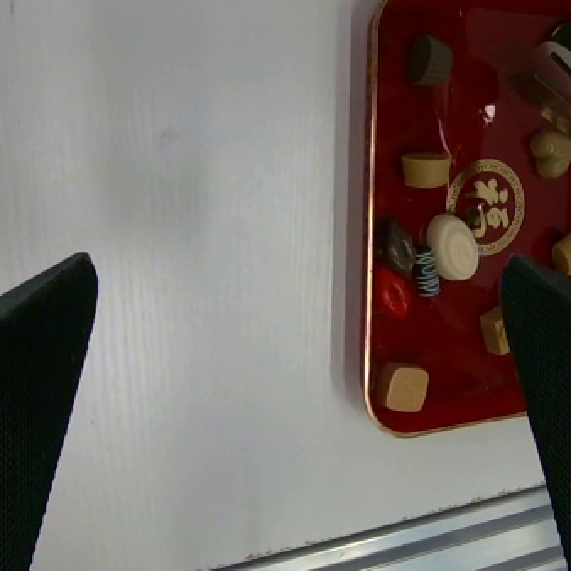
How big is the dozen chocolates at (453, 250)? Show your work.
True size ~ 3.8 cm
Opposite edges: (441, 215), (465, 280)
Size in pixels = sqrt((465 - 441)**2 + (280 - 215)**2) = 69 px
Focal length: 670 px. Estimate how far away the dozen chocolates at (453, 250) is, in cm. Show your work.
Distance = focal length * true size / size in pixels = 670 * 3.8 / 69 = 36.9 cm
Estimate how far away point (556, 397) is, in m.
0.118
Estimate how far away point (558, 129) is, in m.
0.382
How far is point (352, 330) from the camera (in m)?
0.353
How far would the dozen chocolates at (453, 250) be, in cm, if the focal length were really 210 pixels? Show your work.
Distance = focal length * true size / size in pixels = 210 * 3.8 / 69 = 11.6 cm
